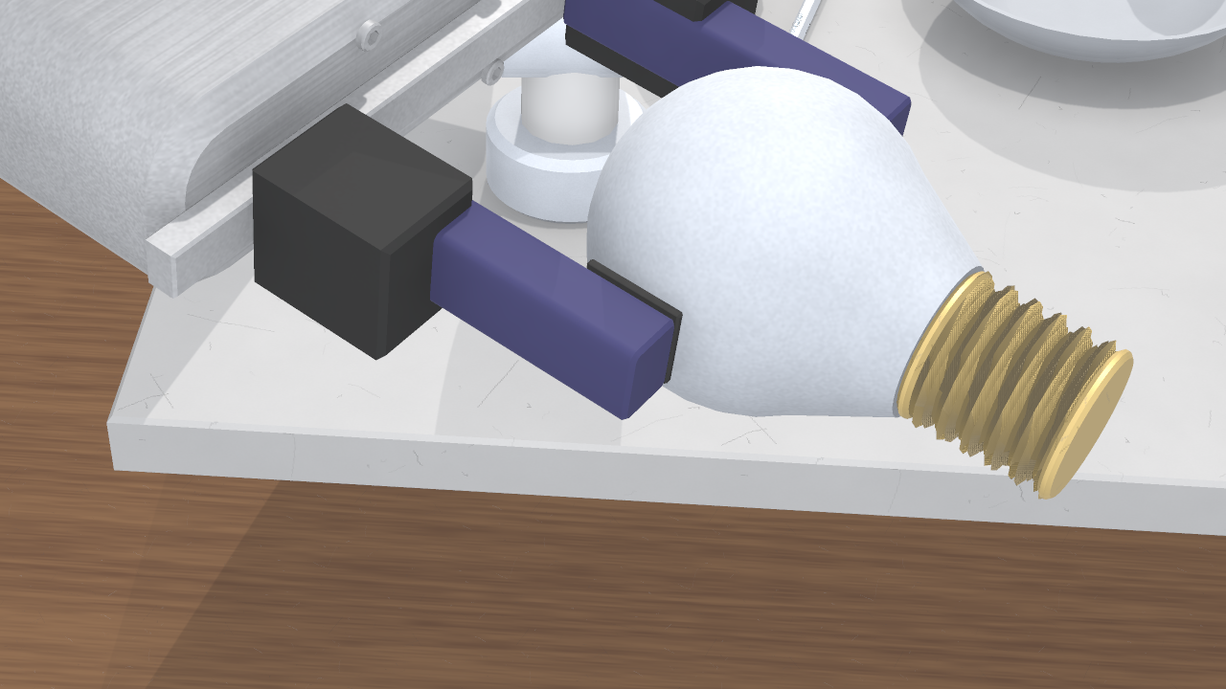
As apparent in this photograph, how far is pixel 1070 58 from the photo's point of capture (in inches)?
42.11

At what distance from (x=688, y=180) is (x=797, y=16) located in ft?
2.646

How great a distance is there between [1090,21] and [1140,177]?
0.133 metres

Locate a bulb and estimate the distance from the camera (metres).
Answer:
(837, 277), 0.307 metres

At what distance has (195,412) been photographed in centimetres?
86.1

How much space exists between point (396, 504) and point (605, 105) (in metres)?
1.071

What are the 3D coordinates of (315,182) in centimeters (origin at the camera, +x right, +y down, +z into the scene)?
(-4.4, -2.4, 31.4)

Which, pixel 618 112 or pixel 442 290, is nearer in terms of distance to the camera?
pixel 442 290

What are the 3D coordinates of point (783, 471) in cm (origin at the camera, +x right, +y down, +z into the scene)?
(6.8, 5.1, 85.7)

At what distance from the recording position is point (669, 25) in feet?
1.179

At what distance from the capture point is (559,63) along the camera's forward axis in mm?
921

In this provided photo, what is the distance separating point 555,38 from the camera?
2.988ft

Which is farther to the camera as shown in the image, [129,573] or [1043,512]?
[129,573]

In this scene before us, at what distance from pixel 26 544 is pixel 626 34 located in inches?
65.03

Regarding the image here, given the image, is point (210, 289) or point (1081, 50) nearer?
point (210, 289)

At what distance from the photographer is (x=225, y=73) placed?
318 mm

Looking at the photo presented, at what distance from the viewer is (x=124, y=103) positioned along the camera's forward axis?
314 mm

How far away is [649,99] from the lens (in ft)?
3.437
